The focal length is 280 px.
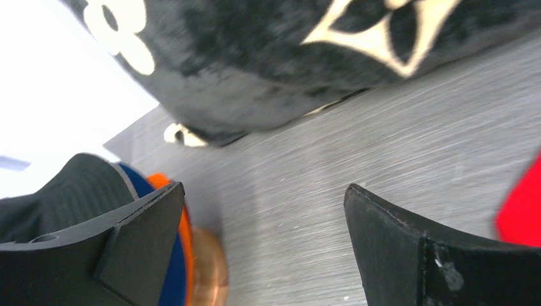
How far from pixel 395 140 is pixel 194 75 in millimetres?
224

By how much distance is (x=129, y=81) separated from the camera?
0.564 metres

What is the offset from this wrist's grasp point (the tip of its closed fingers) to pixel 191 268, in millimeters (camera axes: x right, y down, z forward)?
(-72, 92, 120)

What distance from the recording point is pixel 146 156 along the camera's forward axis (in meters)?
0.572

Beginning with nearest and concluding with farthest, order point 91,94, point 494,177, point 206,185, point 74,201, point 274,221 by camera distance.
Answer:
point 494,177, point 74,201, point 274,221, point 206,185, point 91,94

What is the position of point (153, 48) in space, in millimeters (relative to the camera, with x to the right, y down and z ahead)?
(-111, -106, 268)

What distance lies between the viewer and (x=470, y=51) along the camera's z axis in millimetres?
242

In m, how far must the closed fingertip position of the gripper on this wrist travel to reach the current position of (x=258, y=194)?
0.230

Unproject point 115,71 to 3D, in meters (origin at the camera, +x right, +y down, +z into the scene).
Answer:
(-0.298, -0.167, 0.540)

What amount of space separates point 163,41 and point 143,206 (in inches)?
8.00

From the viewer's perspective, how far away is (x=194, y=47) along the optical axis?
25.4cm

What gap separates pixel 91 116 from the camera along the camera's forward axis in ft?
2.102

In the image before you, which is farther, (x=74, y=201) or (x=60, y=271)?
(x=74, y=201)

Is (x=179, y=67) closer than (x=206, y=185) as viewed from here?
Yes

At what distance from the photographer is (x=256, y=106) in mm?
324

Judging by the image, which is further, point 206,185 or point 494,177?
point 206,185

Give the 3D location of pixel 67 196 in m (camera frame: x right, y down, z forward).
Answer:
(-0.197, 0.040, 0.270)

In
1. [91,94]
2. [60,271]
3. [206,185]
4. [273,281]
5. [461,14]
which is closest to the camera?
[60,271]

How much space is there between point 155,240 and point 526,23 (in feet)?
1.031

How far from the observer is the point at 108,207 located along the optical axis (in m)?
0.252

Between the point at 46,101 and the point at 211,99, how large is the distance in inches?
19.32

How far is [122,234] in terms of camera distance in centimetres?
8.8

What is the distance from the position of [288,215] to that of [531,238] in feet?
0.722

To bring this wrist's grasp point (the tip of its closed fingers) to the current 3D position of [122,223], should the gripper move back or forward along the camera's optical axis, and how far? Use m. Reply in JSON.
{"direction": "back", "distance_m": 0.060}

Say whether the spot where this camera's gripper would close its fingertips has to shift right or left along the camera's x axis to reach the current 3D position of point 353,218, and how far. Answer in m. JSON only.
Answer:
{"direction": "right", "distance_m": 0.045}

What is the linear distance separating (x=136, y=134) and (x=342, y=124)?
1.599ft

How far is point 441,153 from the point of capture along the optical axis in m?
0.266
